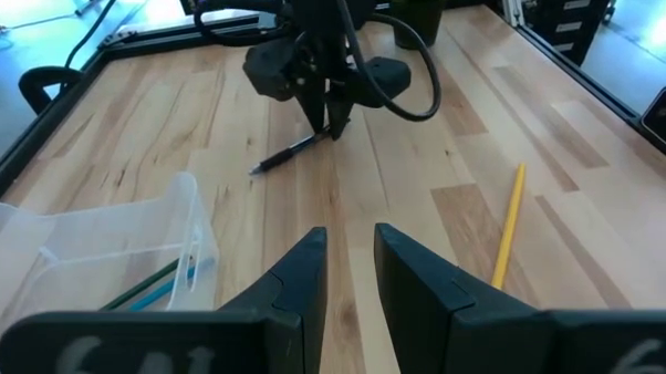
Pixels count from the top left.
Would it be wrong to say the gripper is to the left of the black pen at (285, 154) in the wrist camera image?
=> yes
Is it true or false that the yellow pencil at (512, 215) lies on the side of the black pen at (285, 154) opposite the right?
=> false
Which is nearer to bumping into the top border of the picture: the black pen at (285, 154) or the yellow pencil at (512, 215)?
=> the black pen
